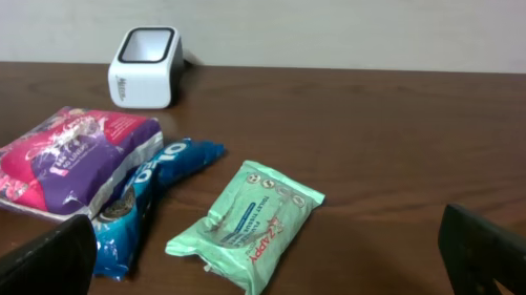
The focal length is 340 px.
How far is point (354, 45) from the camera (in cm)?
58.0
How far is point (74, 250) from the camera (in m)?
0.083
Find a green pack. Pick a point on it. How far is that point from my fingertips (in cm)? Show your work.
Where the fingertips would meet: pixel (259, 242), depth ≈ 9.5 cm
Green pack: pixel (238, 238), depth ≈ 25.7 cm
Forward = object depth - fingertip depth = 25.7 - 9.5 = 16.2 cm
Right of the fingertips ≈ -1.6 cm
Down from the fingertips ≈ 5.7 cm
Straight-line distance = √(forward² + right² + down²) = √(16.2² + (-1.6)² + 5.7²) = 17.2 cm
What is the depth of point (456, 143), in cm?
41.0
